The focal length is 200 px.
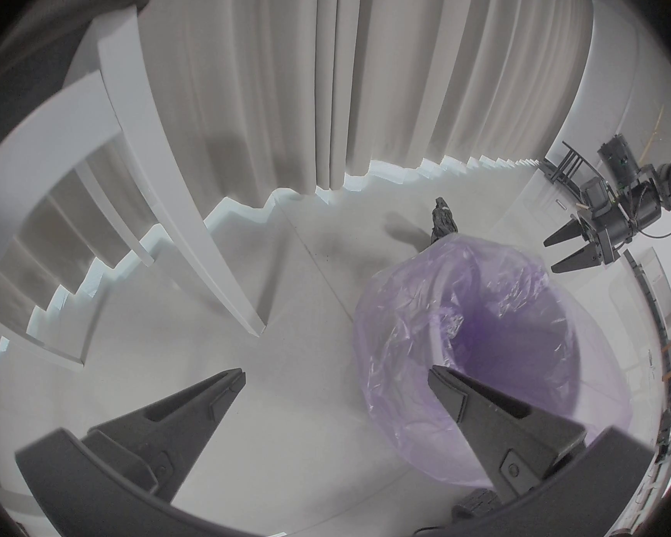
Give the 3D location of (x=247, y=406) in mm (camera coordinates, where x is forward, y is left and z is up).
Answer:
(275, 147, -231)

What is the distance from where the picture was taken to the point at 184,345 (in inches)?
12.42

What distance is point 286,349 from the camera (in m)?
0.339

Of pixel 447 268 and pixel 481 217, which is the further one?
pixel 481 217

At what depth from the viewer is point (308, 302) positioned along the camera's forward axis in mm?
398

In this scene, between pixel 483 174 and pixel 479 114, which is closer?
pixel 479 114

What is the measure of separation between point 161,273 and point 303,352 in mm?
410

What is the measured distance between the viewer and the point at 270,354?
331mm

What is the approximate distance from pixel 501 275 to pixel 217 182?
24.87 inches

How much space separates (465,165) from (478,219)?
0.454 metres

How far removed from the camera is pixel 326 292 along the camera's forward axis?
1.361ft

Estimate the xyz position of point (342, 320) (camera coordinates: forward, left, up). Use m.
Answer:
(0.382, -0.015, -0.101)

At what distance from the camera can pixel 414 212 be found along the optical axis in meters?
0.604

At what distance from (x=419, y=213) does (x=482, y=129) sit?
63.9 centimetres

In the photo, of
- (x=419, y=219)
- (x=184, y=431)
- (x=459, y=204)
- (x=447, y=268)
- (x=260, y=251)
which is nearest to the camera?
(x=184, y=431)

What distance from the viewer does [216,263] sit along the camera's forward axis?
18.0 centimetres

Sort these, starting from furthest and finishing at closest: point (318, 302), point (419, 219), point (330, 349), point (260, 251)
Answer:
point (419, 219)
point (260, 251)
point (318, 302)
point (330, 349)

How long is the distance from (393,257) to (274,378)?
0.375m

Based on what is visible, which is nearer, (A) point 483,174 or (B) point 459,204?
(B) point 459,204

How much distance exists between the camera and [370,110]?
1.511 ft

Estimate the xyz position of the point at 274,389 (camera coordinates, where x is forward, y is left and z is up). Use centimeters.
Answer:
(29.6, 10.3, -20.4)

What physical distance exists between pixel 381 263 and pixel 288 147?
0.370 meters

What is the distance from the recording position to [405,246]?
512mm
